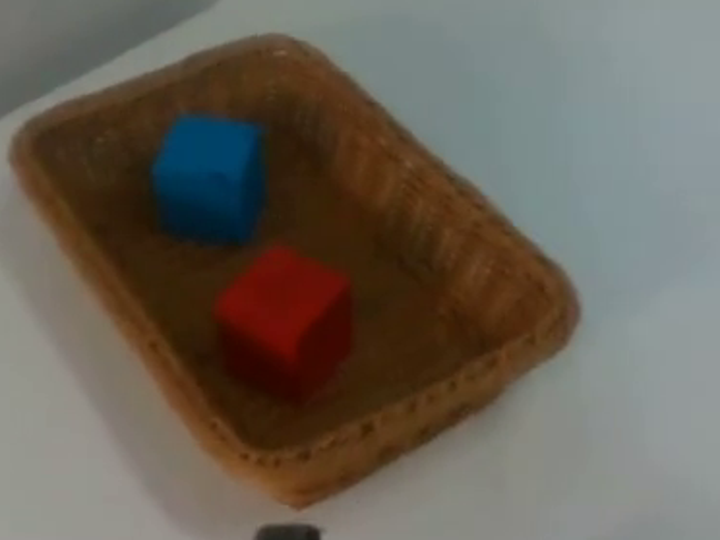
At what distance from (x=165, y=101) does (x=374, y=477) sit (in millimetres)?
263

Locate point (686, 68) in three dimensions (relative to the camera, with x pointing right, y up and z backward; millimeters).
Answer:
(214, 133, -801)

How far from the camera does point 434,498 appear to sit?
56.7 centimetres

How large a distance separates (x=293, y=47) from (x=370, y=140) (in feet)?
0.293

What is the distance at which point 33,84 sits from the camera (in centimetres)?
81.4

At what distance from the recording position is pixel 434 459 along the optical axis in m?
0.583

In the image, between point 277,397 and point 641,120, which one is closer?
point 277,397

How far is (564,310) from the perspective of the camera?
1.832ft

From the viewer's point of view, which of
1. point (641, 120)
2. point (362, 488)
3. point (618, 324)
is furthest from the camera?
point (641, 120)

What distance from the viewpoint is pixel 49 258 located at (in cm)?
68.0

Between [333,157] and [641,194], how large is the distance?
18.4cm

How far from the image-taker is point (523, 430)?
59.5 cm

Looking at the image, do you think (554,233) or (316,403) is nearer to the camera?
(316,403)

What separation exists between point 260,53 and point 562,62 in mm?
217

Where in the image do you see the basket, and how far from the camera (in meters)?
(444, 208), 0.627 meters

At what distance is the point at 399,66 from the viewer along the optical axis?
0.806m

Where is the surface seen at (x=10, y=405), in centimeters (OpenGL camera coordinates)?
(-18.0, -7.0, -60.6)

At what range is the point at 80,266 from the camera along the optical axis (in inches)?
23.14
